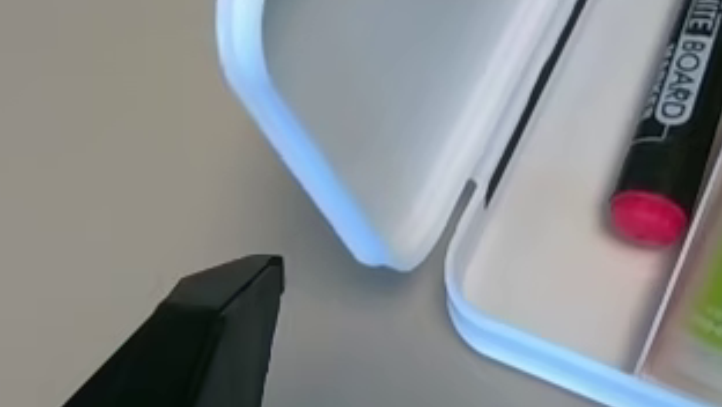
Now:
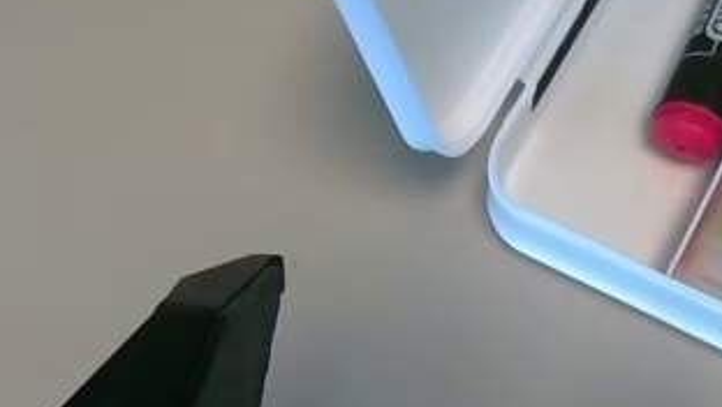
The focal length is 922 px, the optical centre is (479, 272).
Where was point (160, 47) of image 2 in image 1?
[99, 161]
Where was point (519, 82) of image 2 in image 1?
[470, 182]
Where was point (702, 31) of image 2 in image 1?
[651, 114]
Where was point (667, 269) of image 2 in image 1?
[635, 368]
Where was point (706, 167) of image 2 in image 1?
[667, 254]
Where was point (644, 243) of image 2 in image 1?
[610, 342]
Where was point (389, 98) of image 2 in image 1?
[336, 223]
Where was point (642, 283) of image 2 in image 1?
[610, 384]
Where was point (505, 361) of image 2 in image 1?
out of view
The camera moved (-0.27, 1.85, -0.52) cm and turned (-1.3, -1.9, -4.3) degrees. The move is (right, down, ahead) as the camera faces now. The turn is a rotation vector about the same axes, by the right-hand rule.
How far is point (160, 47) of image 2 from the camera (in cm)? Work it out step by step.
In image 1: (99, 161)
Lens distortion: small
Without the rotation = (99, 161) rotated by (1.3, 1.9, 4.3) degrees = (143, 114)
Parallax in y = 114 - 47 = 67 px
Pixels from centre = 114 - 272 = -158 px
Depth = (focal length * move down - pixels from centre * move ahead) / parallax = (922 * 1.85 - (-158) * (-0.52)) / 67 = (1705.7 - 82.16) / 67 = 1623.54 / 67 = 24.2 cm
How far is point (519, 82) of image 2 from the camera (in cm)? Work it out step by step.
In image 1: (470, 182)
Lens distortion: small
Without the rotation = (470, 182) rotated by (1.3, 1.9, 4.3) degrees = (508, 162)
Parallax in y = 162 - 82 = 80 px
Pixels from centre = 162 - 272 = -110 px
Depth = (focal length * move down - pixels from centre * move ahead) / parallax = (922 * 1.85 - (-110) * (-0.52)) / 80 = (1705.7 - 57.2) / 80 = 1648.5 / 80 = 20.6 cm
